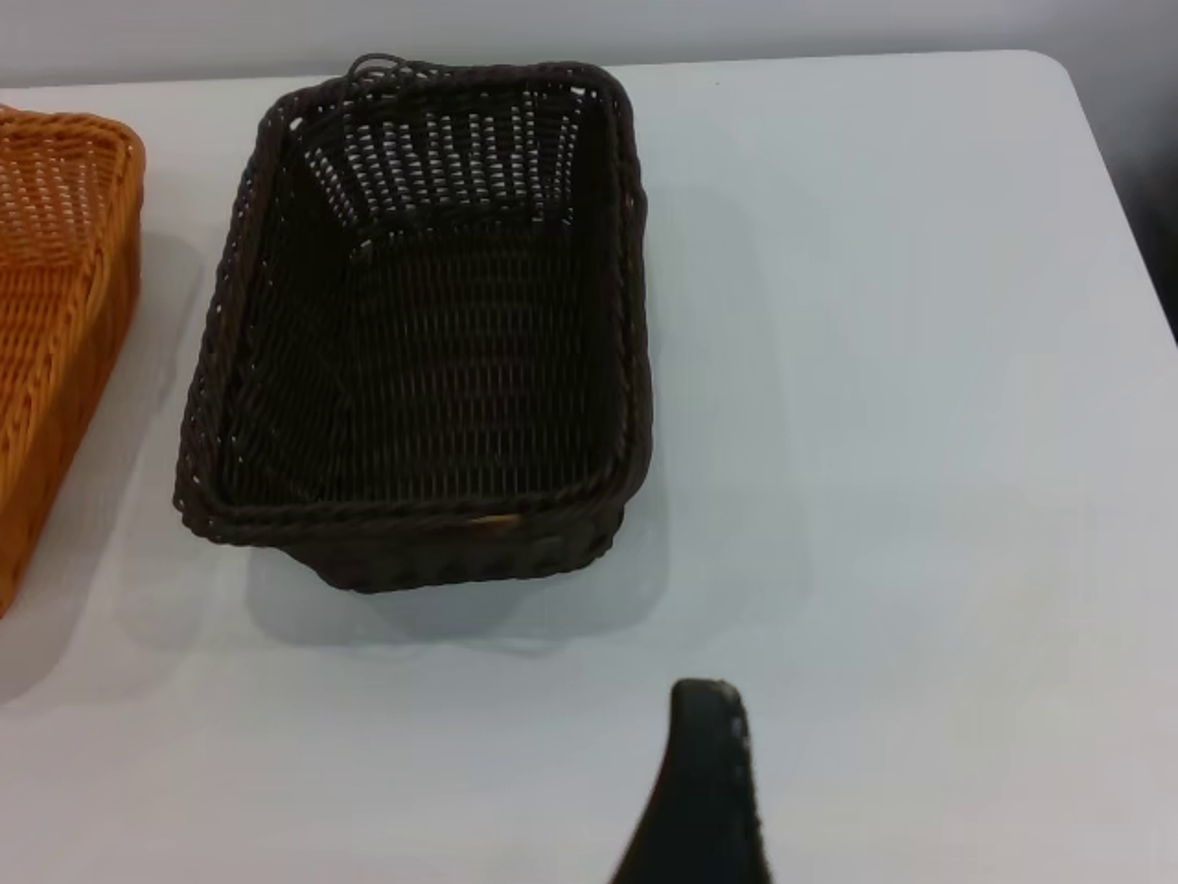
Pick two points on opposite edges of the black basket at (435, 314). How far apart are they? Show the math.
Actual span: about 19.0 cm
Edges: (209, 316), (648, 337)
Span in the image = sqrt((648 - 209)^2 + (337 - 316)^2) = 440 px
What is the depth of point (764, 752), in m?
0.467
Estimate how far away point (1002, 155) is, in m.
0.649
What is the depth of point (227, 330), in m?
0.483
